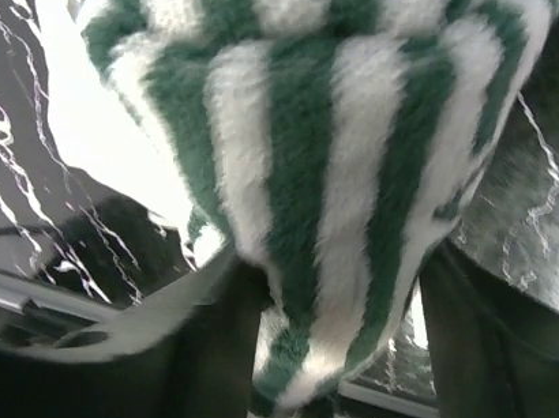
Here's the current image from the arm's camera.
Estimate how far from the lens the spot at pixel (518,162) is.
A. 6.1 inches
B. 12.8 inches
A. 6.1 inches
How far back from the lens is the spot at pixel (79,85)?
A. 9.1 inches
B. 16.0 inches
A. 9.1 inches
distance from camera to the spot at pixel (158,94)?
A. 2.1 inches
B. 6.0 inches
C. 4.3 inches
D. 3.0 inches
D. 3.0 inches
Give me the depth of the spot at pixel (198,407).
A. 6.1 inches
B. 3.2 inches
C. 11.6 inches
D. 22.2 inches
B. 3.2 inches
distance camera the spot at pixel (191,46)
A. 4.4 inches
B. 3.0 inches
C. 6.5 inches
B. 3.0 inches
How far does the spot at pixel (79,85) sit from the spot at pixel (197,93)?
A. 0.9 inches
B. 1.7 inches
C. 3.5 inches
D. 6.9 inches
D. 6.9 inches
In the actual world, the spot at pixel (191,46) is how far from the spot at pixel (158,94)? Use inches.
0.3 inches.
